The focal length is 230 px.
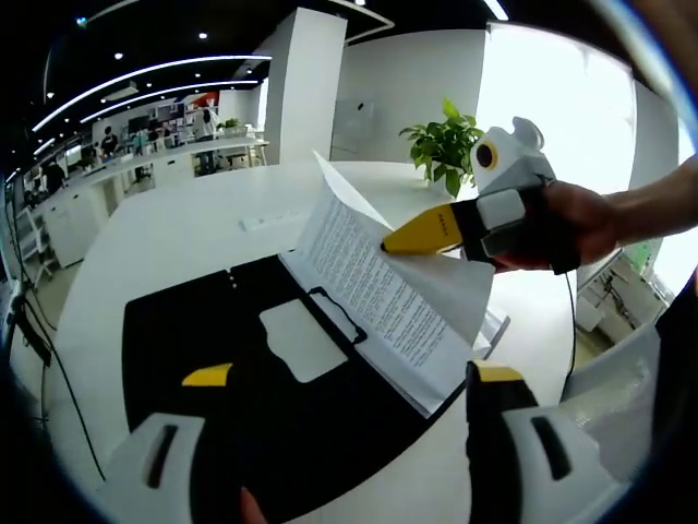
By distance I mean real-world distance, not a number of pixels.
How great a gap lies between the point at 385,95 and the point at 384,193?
8.979 ft

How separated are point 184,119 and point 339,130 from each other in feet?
10.49

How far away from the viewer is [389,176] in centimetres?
96.0

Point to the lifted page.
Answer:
(371, 278)

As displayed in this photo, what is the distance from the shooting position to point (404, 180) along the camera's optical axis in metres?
0.93

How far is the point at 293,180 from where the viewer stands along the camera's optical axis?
73.4cm

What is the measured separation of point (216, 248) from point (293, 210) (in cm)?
21.8

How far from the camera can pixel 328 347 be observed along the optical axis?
22.6 centimetres

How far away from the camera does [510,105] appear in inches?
58.95

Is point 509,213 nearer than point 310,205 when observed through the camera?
Yes

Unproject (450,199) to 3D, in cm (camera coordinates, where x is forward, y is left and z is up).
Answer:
(79.6, -37.6, 23.9)

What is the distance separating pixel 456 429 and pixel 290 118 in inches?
115.18

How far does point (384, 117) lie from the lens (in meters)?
2.65

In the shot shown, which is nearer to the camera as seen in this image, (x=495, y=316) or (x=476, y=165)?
(x=476, y=165)

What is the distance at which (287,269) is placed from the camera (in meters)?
0.33

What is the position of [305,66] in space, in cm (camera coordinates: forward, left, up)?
(192.8, 54.0, 229.6)

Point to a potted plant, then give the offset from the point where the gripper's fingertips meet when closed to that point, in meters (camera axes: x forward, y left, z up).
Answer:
(442,137), offset (0.584, -0.323, 0.511)

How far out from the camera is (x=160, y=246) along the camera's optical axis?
13.27 inches

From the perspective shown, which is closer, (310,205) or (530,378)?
(530,378)
